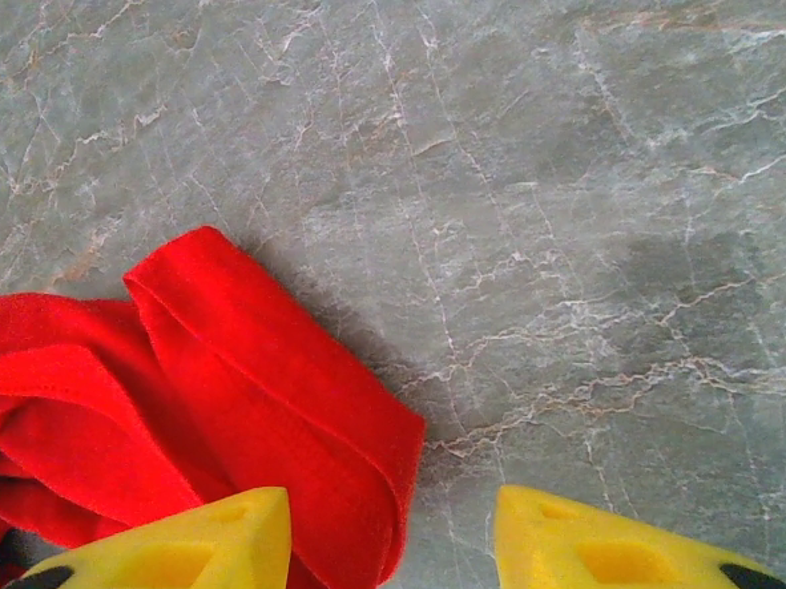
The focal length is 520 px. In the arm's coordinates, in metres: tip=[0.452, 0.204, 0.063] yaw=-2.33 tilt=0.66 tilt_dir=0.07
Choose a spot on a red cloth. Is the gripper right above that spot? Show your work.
Red cloth: pixel (57, 431)
Going straight down, the gripper lands at: (472, 453)
Offset right in the picture ≈ -0.132 m
Offset up in the picture ≈ -0.006 m (measured in the arm's xy plane; from this camera angle, the point appears above the landing spot)
Picture right, in the arm's axes = (cos(yaw), sin(yaw)) = (cos(-2.33), sin(-2.33)) = (-0.688, -0.725)
Picture up, in the arm's axes = (-sin(yaw), cos(yaw)) = (0.725, -0.688)
Move = offset right × picture right + offset up × picture up = -0.132 × (-0.688, -0.725) + (-0.006) × (0.725, -0.688) = (0.086, 0.100) m
New position = tip + move = (0.452, 0.204) + (0.086, 0.100) = (0.538, 0.304) m
Length of the move = √(0.086² + 0.100²) = 0.132 m
Lined up (within 0.02 m)? 0.132 ≥ 0.02, so no
